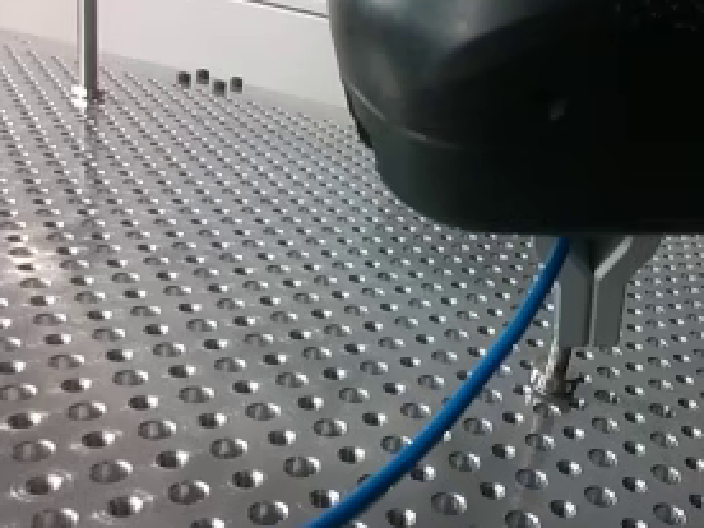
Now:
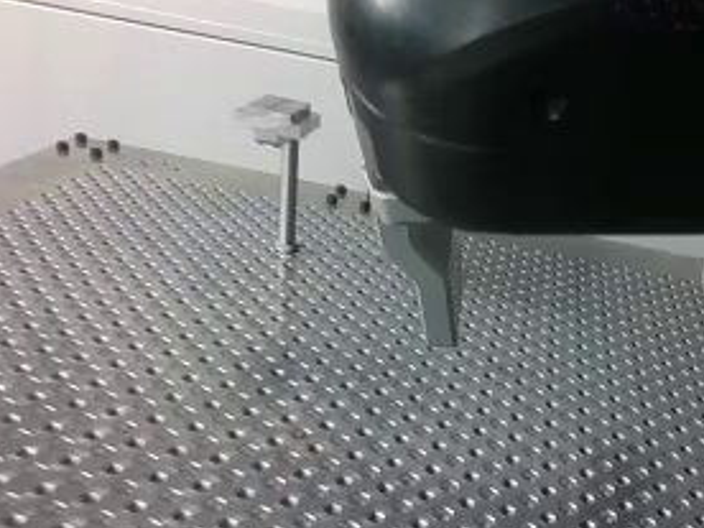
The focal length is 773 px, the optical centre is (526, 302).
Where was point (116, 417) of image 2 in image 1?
out of view
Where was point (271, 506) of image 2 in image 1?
out of view
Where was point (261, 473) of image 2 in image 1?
out of view
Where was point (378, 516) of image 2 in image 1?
out of view
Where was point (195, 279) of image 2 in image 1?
out of view
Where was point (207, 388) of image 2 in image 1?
out of view
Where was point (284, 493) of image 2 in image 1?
out of view
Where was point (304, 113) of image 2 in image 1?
out of view
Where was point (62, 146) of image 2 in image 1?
out of view
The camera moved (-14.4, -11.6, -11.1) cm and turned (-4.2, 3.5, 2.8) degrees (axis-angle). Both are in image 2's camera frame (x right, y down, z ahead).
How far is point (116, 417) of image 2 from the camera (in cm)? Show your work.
Match in image 1: out of view, so can't triangulate
Estimated depth ≈ 38.5 cm
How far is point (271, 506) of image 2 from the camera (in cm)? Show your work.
Match in image 1: out of view, so can't triangulate
Estimated depth ≈ 35.0 cm
